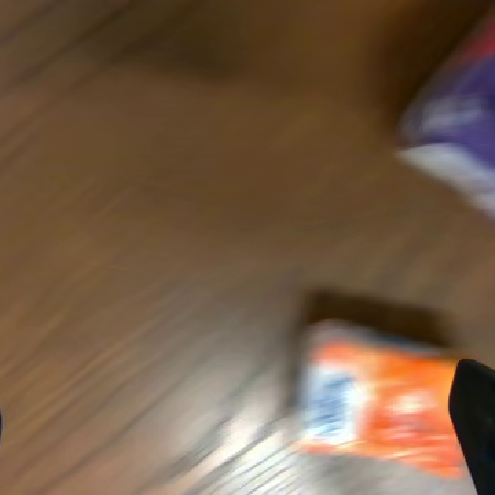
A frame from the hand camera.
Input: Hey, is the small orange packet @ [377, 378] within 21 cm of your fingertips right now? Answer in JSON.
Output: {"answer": true}
